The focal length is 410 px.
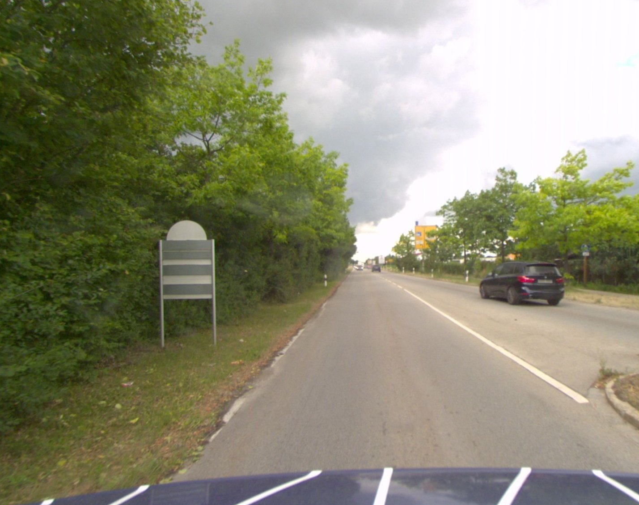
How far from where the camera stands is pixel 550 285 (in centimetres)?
1184

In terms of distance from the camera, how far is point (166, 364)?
797 cm

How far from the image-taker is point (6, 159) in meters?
4.45

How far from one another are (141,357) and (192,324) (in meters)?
2.19

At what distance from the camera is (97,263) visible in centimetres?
578

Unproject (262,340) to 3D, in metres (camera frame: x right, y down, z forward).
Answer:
(-1.18, 2.03, 9.58)

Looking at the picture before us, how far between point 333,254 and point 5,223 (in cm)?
4065

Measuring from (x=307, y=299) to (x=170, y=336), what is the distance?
1108 cm

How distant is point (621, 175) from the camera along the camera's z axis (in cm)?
1682

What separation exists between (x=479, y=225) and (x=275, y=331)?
19430mm

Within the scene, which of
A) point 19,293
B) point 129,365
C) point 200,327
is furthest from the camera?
point 200,327

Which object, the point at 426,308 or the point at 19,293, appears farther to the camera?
the point at 426,308

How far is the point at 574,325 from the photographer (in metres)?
9.74

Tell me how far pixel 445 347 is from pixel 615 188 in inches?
584

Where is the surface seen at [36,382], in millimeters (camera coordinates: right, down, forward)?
(-2255, 1079, 3775)

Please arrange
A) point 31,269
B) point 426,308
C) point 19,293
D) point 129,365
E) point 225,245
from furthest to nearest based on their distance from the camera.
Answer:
1. point 426,308
2. point 225,245
3. point 129,365
4. point 31,269
5. point 19,293

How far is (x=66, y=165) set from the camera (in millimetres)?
6560

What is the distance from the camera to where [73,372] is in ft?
17.9

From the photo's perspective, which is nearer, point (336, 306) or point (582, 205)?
point (336, 306)

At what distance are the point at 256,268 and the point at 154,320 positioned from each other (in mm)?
5274

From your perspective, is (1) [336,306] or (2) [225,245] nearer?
(2) [225,245]

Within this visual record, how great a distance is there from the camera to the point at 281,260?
20.9 metres

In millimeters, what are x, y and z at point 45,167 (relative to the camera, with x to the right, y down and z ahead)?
(-3308, -1032, 5796)
